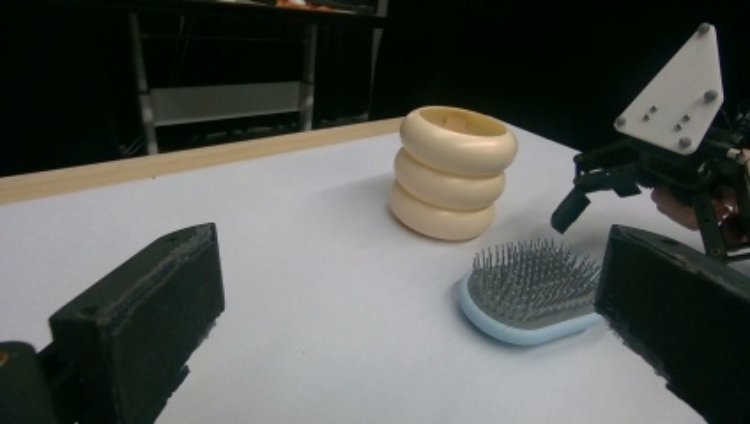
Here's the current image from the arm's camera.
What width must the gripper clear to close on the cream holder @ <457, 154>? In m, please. 0.09
